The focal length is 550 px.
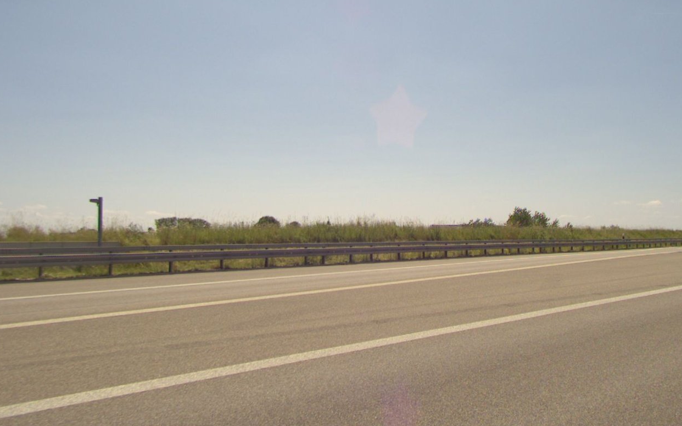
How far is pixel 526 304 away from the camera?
32.3 feet

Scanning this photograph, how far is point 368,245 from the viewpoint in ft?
82.0

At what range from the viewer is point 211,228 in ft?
77.2

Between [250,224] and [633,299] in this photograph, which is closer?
[633,299]

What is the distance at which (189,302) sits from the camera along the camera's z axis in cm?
989

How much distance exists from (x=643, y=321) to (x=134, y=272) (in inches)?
582

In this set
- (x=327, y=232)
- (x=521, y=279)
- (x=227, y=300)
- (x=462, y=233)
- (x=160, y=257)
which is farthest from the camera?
(x=462, y=233)

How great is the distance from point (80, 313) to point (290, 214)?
56.4ft

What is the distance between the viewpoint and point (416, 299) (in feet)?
34.2

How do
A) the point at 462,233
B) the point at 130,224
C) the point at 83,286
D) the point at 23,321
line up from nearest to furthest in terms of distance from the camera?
the point at 23,321 → the point at 83,286 → the point at 130,224 → the point at 462,233

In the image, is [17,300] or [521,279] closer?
[17,300]

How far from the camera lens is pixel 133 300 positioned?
1035cm

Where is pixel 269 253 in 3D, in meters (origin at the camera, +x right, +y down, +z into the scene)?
(-2.76, 1.54, 21.22)

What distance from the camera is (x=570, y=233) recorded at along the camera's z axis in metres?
46.1

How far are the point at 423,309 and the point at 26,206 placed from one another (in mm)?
15670

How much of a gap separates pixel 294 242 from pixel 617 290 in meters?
13.1

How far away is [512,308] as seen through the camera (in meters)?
9.51

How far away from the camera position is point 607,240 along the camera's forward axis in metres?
44.0

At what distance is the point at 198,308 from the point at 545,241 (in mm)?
32016

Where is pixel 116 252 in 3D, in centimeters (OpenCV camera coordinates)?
(-703, 119, 1732)

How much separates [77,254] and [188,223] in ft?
14.9

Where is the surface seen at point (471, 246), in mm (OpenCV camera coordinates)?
(7440, 1816, 30779)

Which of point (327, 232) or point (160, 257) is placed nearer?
point (160, 257)
